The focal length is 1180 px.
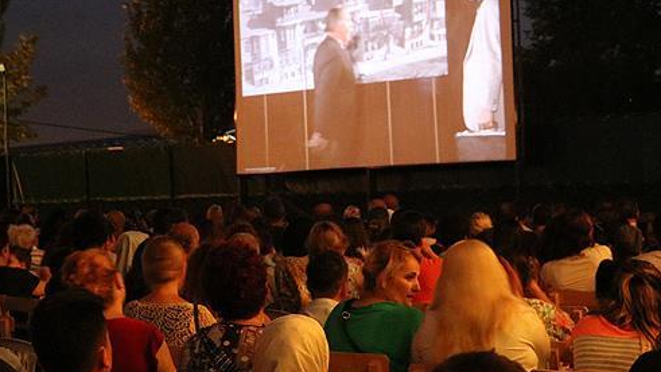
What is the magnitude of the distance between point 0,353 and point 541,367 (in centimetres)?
204

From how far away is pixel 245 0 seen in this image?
17.7 metres

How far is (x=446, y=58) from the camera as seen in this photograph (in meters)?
15.9

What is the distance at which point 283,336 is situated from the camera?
2949 millimetres

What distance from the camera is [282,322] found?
3.00 meters

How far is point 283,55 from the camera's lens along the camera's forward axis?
1738cm

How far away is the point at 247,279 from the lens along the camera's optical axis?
3.99m

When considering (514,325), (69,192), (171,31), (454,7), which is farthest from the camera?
(171,31)

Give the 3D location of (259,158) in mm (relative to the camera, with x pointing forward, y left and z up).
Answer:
(17976, 1083, 420)

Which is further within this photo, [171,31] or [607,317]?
[171,31]

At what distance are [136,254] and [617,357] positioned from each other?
11.7ft

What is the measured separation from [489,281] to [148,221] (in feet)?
26.3

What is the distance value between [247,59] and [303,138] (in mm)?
1518

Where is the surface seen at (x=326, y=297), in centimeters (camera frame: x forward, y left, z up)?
(515, 2, -48)

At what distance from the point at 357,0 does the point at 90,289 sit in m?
12.3

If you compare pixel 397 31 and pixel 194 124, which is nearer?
pixel 397 31

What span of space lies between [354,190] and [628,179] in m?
4.26

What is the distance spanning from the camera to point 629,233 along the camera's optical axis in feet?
24.7

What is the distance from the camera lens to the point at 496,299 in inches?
169

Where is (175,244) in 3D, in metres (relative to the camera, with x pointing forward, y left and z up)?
(4.85, 0.64, -0.24)

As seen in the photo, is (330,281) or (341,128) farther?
(341,128)

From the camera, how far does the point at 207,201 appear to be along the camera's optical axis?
20.8 metres

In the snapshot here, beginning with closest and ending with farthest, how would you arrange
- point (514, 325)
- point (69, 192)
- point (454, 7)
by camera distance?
point (514, 325) → point (454, 7) → point (69, 192)
